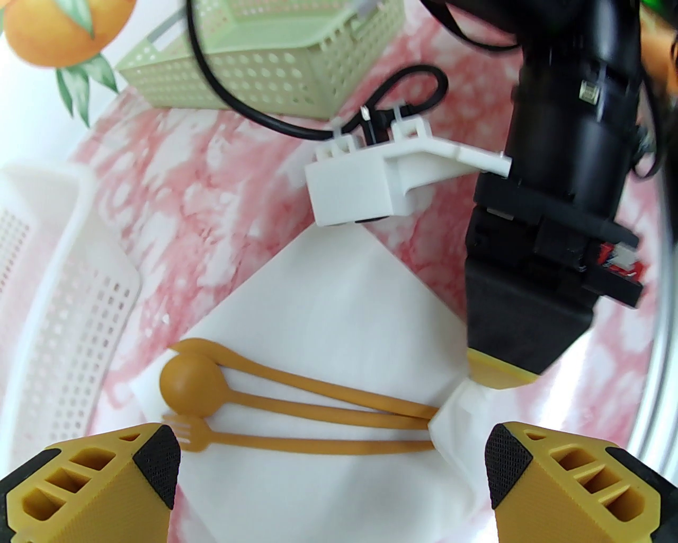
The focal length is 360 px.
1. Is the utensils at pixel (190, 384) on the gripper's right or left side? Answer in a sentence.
Horizontally, the utensils at pixel (190, 384) is offset from the gripper to the left.
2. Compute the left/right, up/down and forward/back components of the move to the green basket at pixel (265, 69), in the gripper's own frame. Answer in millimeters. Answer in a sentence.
The TCP reaches the green basket at pixel (265, 69) after a tool-frame translation of 35 mm to the left, 113 mm up and 224 mm forward.
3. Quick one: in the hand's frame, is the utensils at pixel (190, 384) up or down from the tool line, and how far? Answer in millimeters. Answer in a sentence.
The TCP, moving up or down in the end effector's frame to center on the utensils at pixel (190, 384), needs to go 62 mm down.
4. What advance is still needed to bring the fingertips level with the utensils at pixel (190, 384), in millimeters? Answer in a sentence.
The forward offset of the utensils at pixel (190, 384) from the gripper's fingertips along the tool axis is 83 mm.
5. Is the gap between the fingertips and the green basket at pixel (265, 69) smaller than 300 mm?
yes
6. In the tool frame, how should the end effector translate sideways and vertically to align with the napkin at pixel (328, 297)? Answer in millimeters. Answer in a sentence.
To center the napkin at pixel (328, 297) on the tool axis, the gripper moves 10 mm to the right and 28 mm down.
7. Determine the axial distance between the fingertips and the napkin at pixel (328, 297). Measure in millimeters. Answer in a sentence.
Ignoring sideways offset, the napkin at pixel (328, 297) is ahead of the fingertips along the tool axis by 124 mm.
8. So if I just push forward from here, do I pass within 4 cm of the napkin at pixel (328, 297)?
yes
